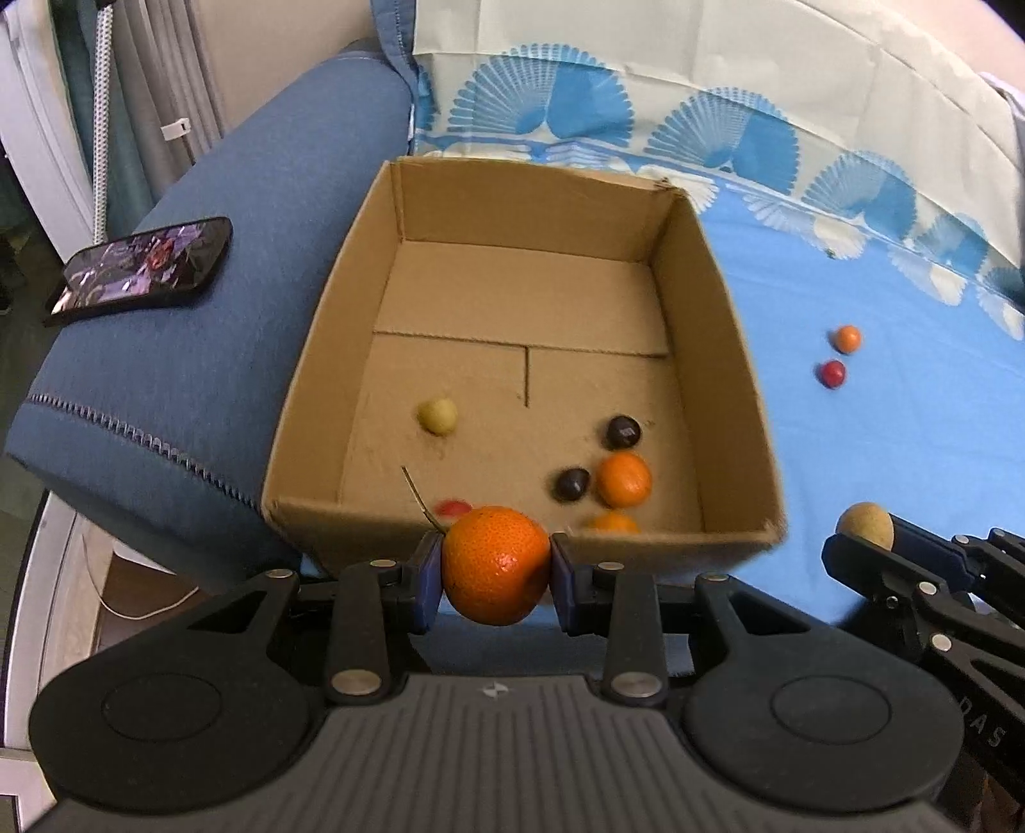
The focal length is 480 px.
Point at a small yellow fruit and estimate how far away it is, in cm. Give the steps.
Location: (437, 417)
Edge pixels: (415, 417), (457, 417)
Apparent size = 457 − 415 = 42 px
Real size ≈ 3.1 cm
Depth = focal length × real size ÷ apparent size = 480 × 3.1 ÷ 42 = 35.4 cm
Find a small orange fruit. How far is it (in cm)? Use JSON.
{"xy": [847, 338], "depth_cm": 44.9}
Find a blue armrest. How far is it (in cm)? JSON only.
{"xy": [193, 359], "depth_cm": 23.9}
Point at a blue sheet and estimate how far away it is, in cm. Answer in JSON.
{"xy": [897, 423], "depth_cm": 41.3}
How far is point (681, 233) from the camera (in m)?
0.387
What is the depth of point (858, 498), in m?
0.366
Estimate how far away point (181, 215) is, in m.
0.289
